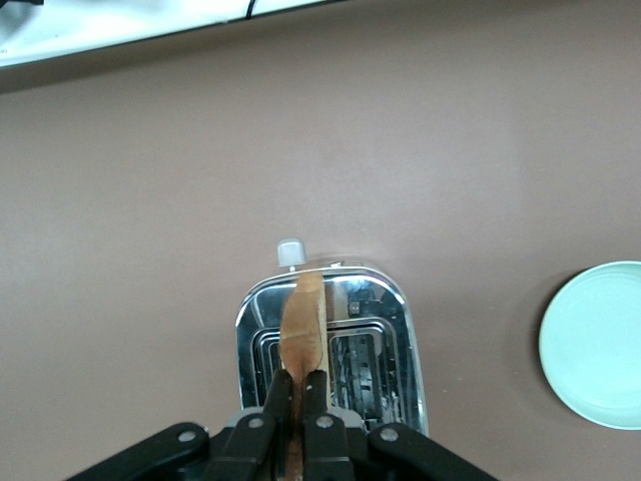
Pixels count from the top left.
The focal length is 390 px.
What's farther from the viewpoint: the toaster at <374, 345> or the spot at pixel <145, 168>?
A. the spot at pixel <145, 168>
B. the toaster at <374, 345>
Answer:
A.
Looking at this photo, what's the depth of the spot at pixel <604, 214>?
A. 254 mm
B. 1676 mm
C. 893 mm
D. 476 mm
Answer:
D.
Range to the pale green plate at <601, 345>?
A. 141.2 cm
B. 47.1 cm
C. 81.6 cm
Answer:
B.
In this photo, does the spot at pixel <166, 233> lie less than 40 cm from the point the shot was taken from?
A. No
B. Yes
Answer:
A.
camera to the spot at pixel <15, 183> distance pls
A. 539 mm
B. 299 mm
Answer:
A.
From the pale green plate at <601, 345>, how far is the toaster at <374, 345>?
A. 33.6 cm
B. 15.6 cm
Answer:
A.
